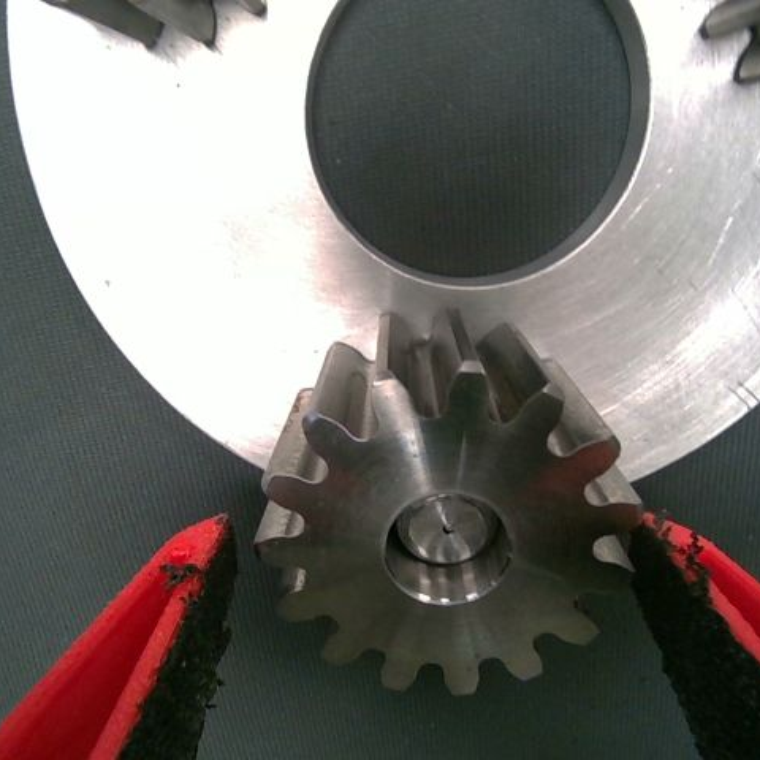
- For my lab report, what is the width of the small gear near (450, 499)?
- Approx. 50 mm.
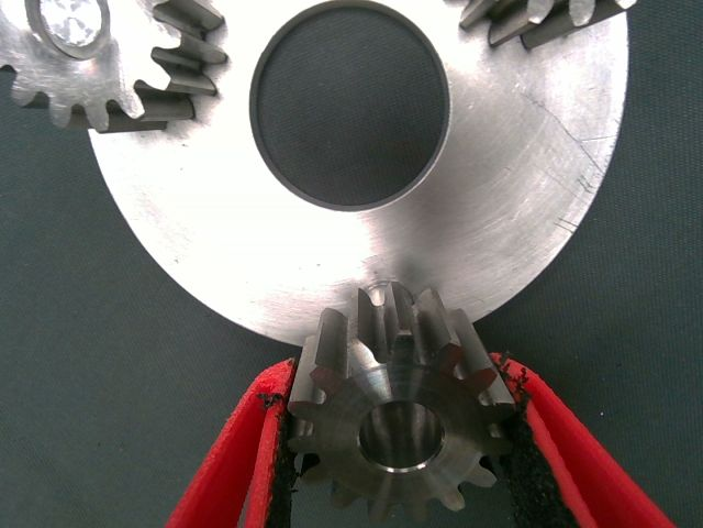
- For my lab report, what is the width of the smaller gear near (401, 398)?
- Approx. 37 mm.
